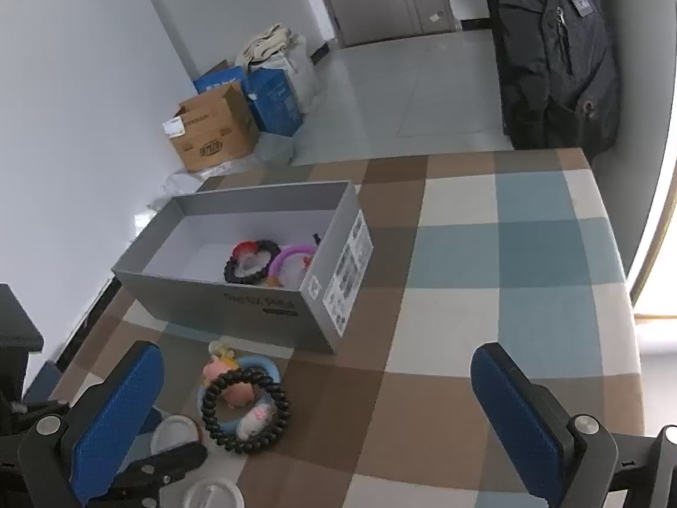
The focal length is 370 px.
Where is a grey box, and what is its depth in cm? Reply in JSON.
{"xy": [194, 239], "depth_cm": 34.9}
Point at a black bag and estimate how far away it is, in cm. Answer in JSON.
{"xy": [560, 82], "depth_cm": 35.1}
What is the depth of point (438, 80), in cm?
152.2
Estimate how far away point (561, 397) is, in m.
0.147
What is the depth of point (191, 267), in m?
0.339
